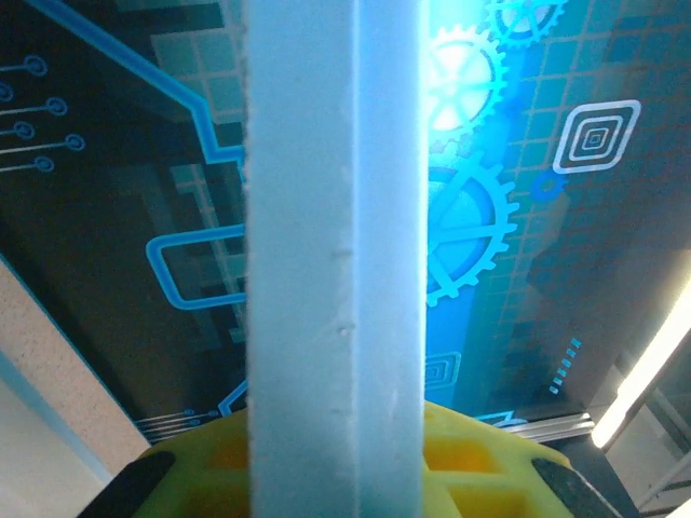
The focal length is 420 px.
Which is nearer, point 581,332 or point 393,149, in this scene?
point 393,149

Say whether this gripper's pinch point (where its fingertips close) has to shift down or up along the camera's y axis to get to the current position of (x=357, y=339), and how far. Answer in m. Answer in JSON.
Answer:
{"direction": "up", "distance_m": 0.024}

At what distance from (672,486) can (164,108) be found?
2.856 meters

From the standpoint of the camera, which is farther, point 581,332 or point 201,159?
point 581,332

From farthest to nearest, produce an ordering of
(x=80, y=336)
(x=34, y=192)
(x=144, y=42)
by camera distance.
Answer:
(x=80, y=336), (x=34, y=192), (x=144, y=42)

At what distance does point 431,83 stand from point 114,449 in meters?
0.690

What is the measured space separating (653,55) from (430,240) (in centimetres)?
32.1

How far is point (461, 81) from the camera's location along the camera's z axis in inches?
17.44

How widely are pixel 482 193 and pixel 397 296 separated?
1.715 ft

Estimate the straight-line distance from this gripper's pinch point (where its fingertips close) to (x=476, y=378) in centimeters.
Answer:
80.8

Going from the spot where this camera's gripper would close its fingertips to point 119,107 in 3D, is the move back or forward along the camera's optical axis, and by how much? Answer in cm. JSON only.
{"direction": "forward", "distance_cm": 31.3}

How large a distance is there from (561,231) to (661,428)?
239.8 cm

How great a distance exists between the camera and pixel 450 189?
20.93 inches

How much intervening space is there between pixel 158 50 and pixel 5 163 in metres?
0.201

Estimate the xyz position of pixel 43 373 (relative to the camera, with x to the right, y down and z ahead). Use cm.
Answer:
(-36.9, 14.1, 50.9)

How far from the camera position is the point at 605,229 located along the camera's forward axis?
617 millimetres

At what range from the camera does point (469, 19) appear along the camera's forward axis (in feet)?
1.325

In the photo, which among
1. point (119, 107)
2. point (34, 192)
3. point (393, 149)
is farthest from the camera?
point (34, 192)

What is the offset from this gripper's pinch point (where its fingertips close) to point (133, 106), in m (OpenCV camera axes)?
(-0.208, -0.183, 0.314)

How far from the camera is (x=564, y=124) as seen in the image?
1.620 feet

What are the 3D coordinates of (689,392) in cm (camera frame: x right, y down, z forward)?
(184.8, 71.9, 223.5)

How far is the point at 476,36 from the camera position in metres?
0.415

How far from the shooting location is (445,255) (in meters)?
0.606

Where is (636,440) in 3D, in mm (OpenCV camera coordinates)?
(1661, 1041, 2373)

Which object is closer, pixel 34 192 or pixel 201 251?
pixel 34 192

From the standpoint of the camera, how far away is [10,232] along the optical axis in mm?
471

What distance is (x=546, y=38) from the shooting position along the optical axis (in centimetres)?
42.6
